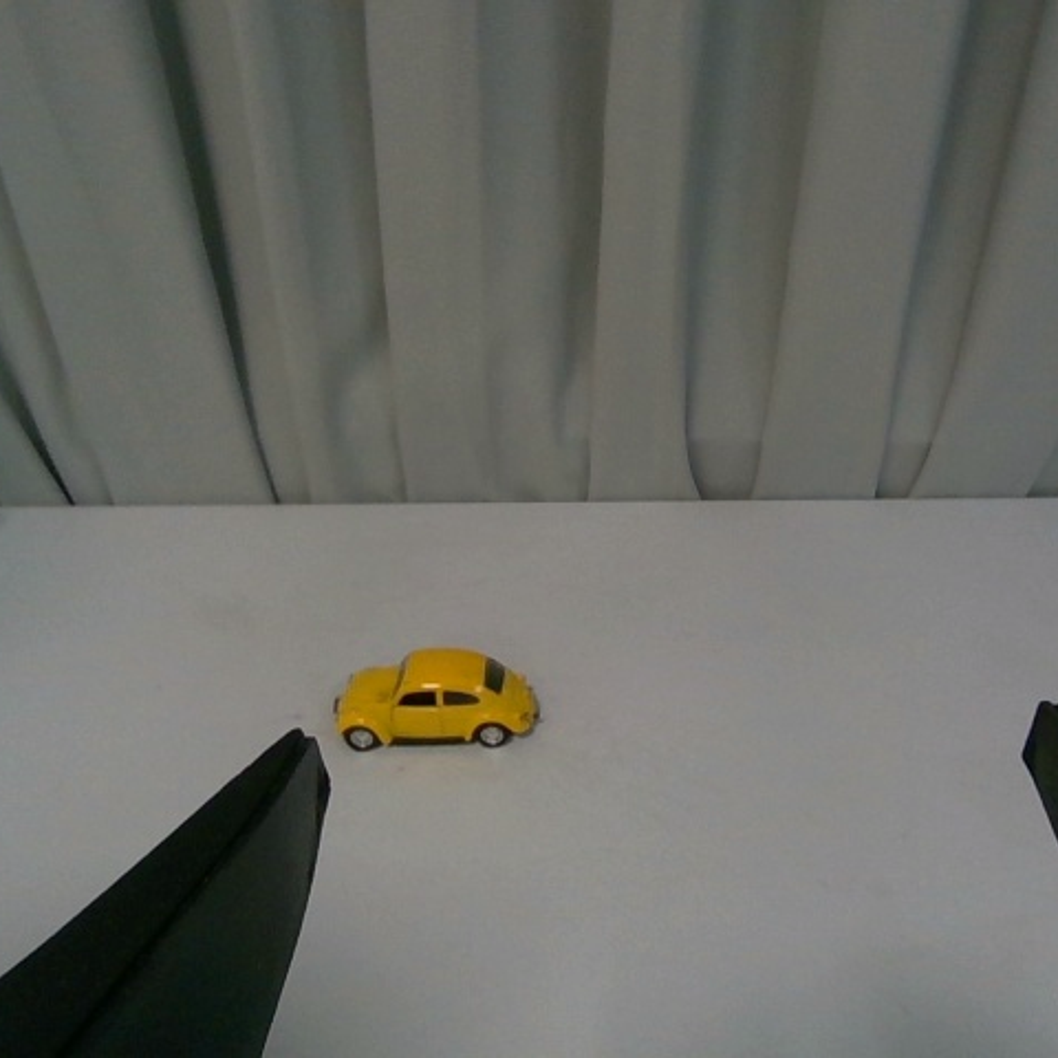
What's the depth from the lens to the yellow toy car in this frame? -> 44.0 cm
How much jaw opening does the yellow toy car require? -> 4.7 cm
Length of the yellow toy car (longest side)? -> 10.3 cm
